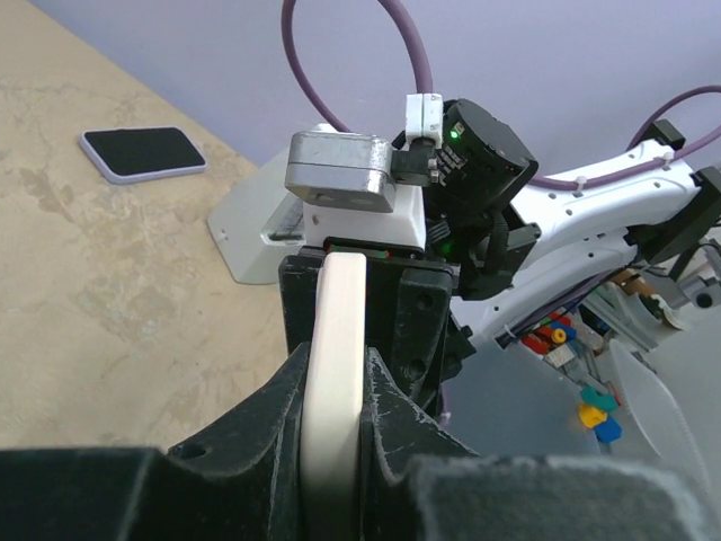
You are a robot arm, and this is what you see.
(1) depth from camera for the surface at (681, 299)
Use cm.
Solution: around 81.5 cm
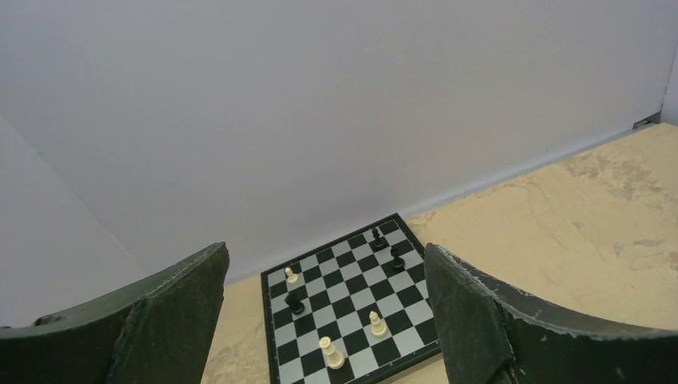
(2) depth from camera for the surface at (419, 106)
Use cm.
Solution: around 65.6 cm
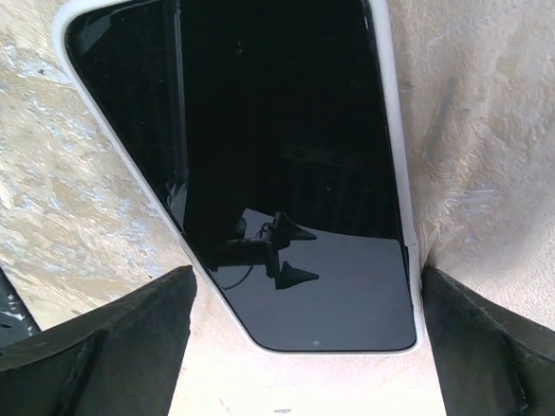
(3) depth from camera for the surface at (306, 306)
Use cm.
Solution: around 15.8 cm
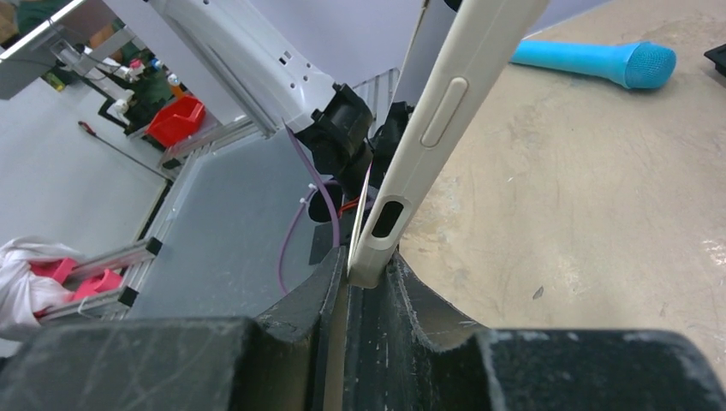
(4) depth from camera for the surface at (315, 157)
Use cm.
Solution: around 45.2 cm
